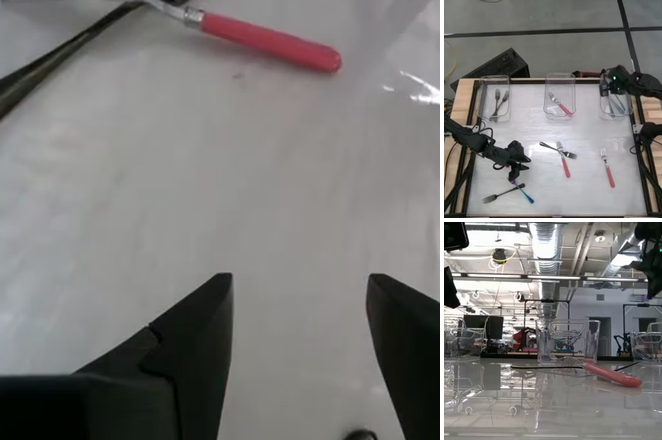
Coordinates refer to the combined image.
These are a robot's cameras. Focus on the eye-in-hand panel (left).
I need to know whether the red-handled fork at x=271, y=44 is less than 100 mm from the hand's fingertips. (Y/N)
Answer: N
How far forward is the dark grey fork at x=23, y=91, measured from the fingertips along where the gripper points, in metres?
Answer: Estimated 0.11 m.
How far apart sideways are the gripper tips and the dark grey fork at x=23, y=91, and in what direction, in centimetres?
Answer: Around 12 cm to the left.
